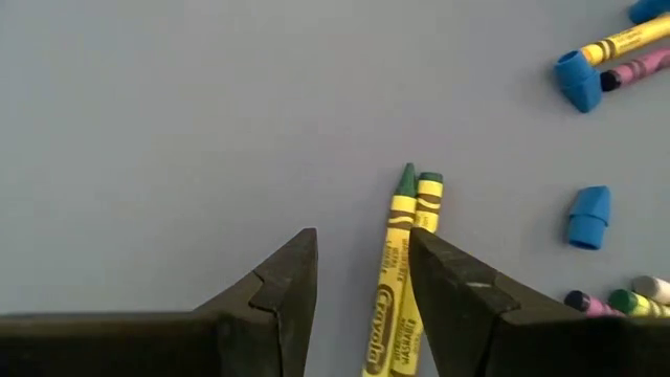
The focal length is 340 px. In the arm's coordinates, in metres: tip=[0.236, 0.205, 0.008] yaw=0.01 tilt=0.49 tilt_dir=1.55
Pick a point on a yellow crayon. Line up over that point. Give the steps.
Yellow crayon: at (403, 203)
Spot straight below the gripper: (361, 242)
Error right in the image: about 0.014 m
Error up in the image: about 0.014 m
Image right, in the arm's axes = (cos(yaw), sin(yaw)) = (cos(0.01), sin(0.01)) = (1.000, 0.010)
Image up, in the arm's axes = (-sin(yaw), cos(yaw)) = (-0.010, 1.000)
Move = error right * image right + error up * image up = 0.014 * (1.000, 0.010) + 0.014 * (-0.010, 1.000) = (0.014, 0.014) m
New position = tip + move = (0.236, 0.205) + (0.014, 0.014) = (0.250, 0.219) m
Length of the move = sqrt(0.014^2 + 0.014^2) = 0.01980 m
Lined up before moving (within 0.02 m)? 0.01980 < 0.02, so yes
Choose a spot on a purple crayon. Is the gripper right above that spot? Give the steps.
Purple crayon: at (650, 63)
Spot straight below the gripper: (361, 242)
Error right in the image: about 0.116 m
Error up in the image: about 0.071 m
Image right, in the arm's axes = (cos(yaw), sin(yaw)) = (cos(0.01), sin(0.01)) = (1.000, 0.010)
Image up, in the arm's axes = (-sin(yaw), cos(yaw)) = (-0.010, 1.000)
Move = error right * image right + error up * image up = 0.116 * (1.000, 0.010) + 0.071 * (-0.010, 1.000) = (0.115, 0.072) m
New position = tip + move = (0.236, 0.205) + (0.115, 0.072) = (0.351, 0.277) m
Length of the move = sqrt(0.115^2 + 0.072^2) = 0.136 m
Lined up (within 0.02 m)? 0.136 >= 0.02, so no
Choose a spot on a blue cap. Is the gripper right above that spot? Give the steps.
Blue cap: at (589, 213)
Spot straight below the gripper: (361, 242)
Error right in the image: about 0.083 m
Error up in the image: about 0.011 m
Image right, in the arm's axes = (cos(yaw), sin(yaw)) = (cos(0.01), sin(0.01)) = (1.000, 0.010)
Image up, in the arm's axes = (-sin(yaw), cos(yaw)) = (-0.010, 1.000)
Move = error right * image right + error up * image up = 0.083 * (1.000, 0.010) + 0.011 * (-0.010, 1.000) = (0.083, 0.012) m
New position = tip + move = (0.236, 0.205) + (0.083, 0.012) = (0.319, 0.217) m
Length of the move = sqrt(0.083^2 + 0.012^2) = 0.084 m
Lined up (within 0.02 m)? 0.084 >= 0.02, so no
